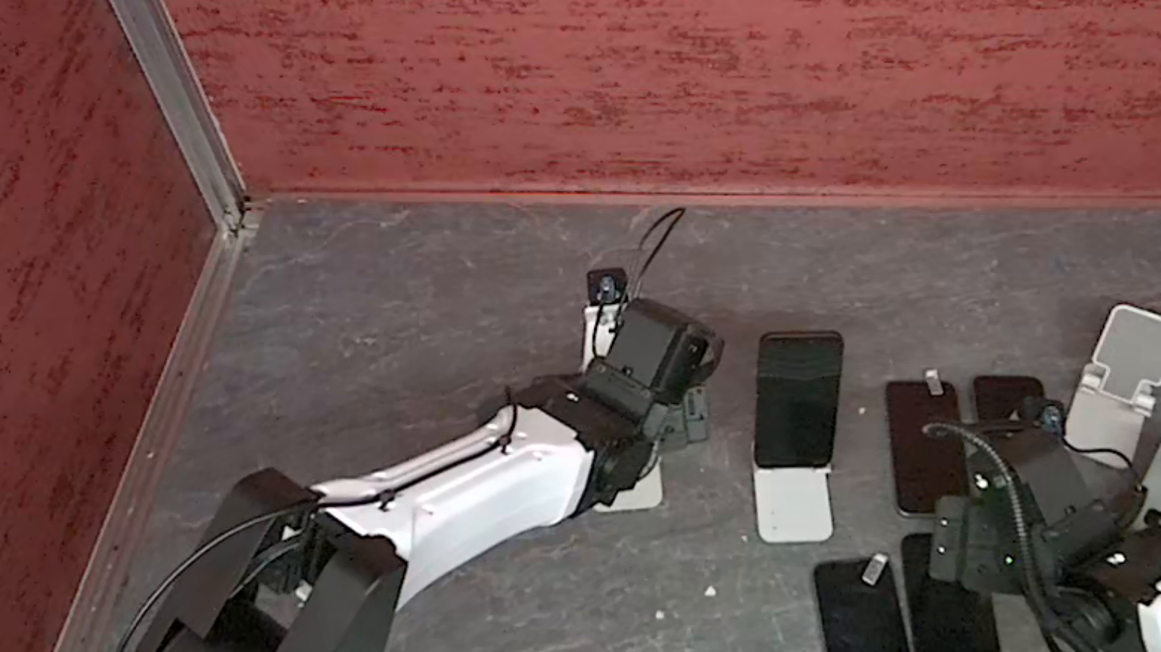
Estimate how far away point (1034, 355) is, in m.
1.103
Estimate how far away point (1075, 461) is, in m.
0.999
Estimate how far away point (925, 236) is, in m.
1.208
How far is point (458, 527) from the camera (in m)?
0.558
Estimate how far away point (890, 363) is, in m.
1.097
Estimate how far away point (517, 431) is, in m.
0.631
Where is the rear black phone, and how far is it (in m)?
(796, 382), 0.918 m
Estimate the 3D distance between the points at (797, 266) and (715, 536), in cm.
33.8
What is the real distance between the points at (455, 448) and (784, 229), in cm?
67.6
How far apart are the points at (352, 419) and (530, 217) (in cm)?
30.6
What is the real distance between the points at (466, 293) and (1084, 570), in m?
0.717
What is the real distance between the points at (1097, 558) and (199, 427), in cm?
82.4
